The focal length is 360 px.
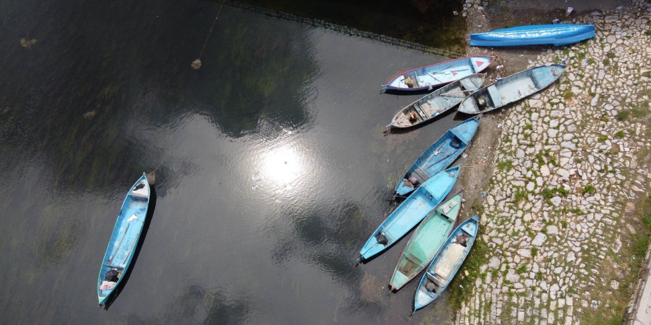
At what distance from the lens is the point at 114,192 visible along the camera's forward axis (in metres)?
26.4

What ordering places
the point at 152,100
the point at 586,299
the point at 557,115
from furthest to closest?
the point at 152,100 → the point at 557,115 → the point at 586,299

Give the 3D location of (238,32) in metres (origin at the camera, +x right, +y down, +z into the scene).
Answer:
(-7.42, -11.15, 30.58)

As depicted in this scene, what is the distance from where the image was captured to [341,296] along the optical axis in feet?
75.9

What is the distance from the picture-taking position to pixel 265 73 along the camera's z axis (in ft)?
95.2

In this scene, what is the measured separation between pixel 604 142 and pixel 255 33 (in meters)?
26.8

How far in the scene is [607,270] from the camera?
65.8 ft

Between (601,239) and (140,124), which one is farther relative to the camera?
(140,124)

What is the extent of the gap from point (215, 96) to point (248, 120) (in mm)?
3541

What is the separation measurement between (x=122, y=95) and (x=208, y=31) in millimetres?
8884

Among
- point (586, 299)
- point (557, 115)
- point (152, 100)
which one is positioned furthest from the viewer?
point (152, 100)

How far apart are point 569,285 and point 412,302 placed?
29.2ft

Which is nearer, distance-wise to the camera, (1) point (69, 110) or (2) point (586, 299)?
(2) point (586, 299)

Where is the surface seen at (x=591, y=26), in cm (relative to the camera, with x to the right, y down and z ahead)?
(1865, -951, 2500)

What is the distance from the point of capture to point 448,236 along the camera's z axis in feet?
74.6

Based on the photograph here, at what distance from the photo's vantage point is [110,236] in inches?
995

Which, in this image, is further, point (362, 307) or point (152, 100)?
point (152, 100)

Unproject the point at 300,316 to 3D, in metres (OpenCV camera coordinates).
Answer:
(-1.60, 9.89, 22.99)

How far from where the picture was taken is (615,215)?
21.0 m

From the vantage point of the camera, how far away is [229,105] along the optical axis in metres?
28.4

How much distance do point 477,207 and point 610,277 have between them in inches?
303

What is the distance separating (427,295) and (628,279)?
35.1 feet

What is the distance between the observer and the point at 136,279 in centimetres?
2425
